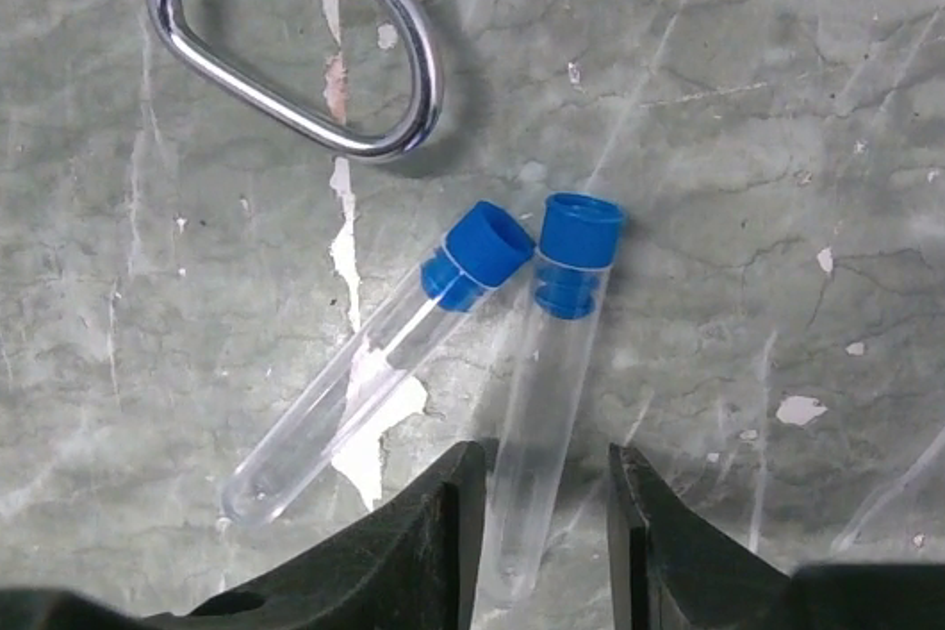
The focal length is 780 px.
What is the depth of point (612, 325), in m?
0.14
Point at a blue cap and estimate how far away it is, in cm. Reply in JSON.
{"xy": [485, 250], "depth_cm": 12.6}
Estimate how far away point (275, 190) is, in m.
0.14
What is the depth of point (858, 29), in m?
0.12
